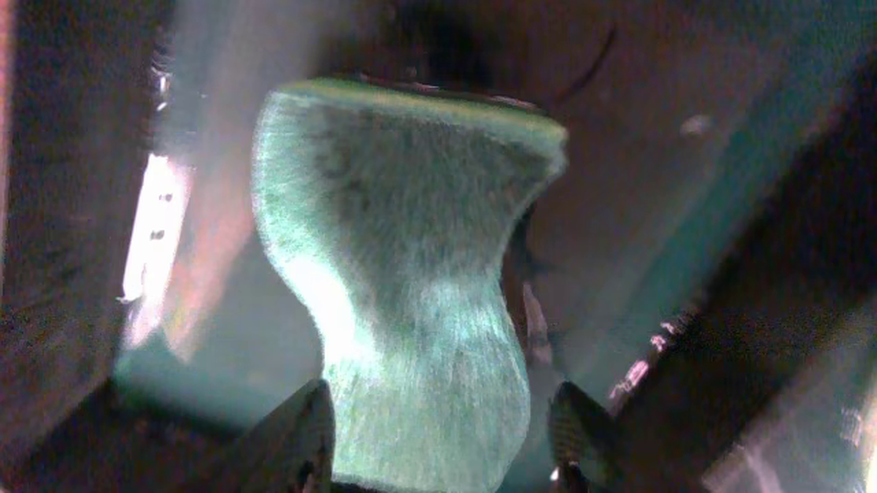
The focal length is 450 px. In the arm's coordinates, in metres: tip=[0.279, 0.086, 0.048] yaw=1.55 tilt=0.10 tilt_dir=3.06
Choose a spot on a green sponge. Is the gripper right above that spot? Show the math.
Green sponge: pixel (400, 175)
Spot straight below the gripper: (437, 344)
Offset right in the picture ≈ -0.009 m
Offset up in the picture ≈ 0.046 m
Picture right, in the arm's axes = (cos(yaw), sin(yaw)) = (cos(1.55), sin(1.55)) = (0.021, 1.000)
Picture up, in the arm's axes = (-sin(yaw), cos(yaw)) = (-1.000, 0.021)
Move = offset right * picture right + offset up * picture up = -0.009 * (0.021, 1.000) + 0.046 * (-1.000, 0.021) = (-0.046, -0.008) m
New position = tip + move = (0.279, 0.086) + (-0.046, -0.008) = (0.233, 0.078) m
Length of the move = sqrt((-0.046)^2 + (-0.008)^2) = 0.047 m
Lined up (within 0.02 m)? 0.047 >= 0.02, so no
